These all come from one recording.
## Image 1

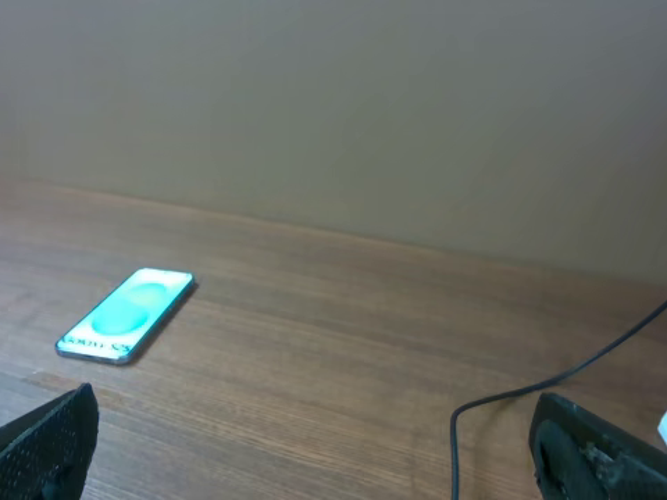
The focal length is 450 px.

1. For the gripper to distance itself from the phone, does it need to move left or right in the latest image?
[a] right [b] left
a
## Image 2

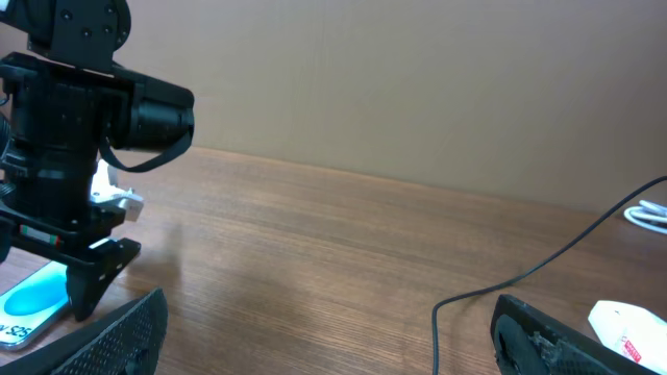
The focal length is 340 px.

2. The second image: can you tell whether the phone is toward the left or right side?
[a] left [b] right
a
